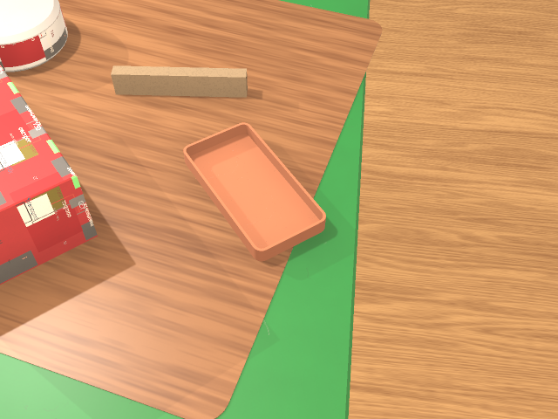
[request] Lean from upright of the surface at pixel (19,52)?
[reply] 0°
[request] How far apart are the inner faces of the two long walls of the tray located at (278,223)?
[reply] 5.2 cm
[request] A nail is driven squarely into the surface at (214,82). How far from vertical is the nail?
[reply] 90°
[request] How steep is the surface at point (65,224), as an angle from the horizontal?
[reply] 90°
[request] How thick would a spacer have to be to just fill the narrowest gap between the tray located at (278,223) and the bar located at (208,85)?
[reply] 4.2 cm
